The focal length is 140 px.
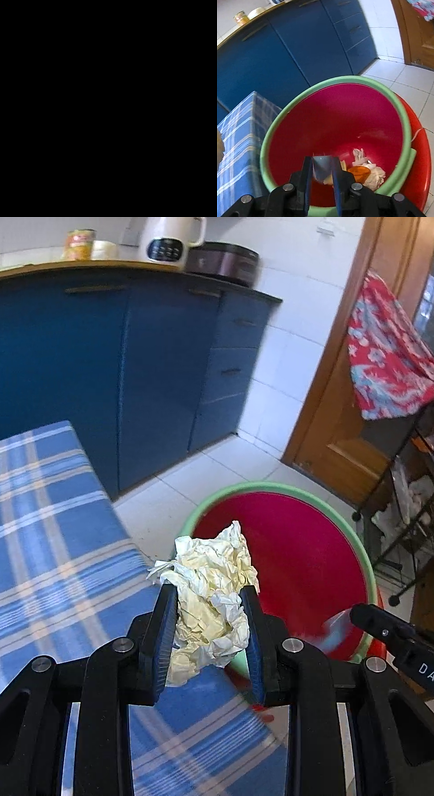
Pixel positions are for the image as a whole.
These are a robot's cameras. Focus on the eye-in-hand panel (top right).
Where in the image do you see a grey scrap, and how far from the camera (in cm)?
(322, 167), 11.7 cm

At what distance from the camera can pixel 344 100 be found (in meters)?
0.298

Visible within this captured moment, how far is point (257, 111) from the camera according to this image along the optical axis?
34.9 cm

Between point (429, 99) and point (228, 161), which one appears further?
point (429, 99)

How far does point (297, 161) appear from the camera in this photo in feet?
0.960

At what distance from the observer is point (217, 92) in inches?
21.24

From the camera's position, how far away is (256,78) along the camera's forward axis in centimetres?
65.9

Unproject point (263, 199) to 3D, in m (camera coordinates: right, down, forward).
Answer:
(-0.038, 0.053, 0.064)

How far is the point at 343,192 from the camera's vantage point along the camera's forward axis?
69 mm

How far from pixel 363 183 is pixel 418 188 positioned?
0.192 m

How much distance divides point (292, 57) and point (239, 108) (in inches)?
18.68

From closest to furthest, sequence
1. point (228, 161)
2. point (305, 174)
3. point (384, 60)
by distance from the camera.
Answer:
point (305, 174) < point (228, 161) < point (384, 60)

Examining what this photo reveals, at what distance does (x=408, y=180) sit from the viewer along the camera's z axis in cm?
15.5

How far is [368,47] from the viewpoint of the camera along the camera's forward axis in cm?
112.6

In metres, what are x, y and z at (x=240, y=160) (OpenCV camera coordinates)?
(-0.157, 0.091, 0.207)

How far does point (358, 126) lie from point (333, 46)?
74.9 cm

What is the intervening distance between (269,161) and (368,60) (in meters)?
1.210

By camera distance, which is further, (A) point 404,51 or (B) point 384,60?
(B) point 384,60
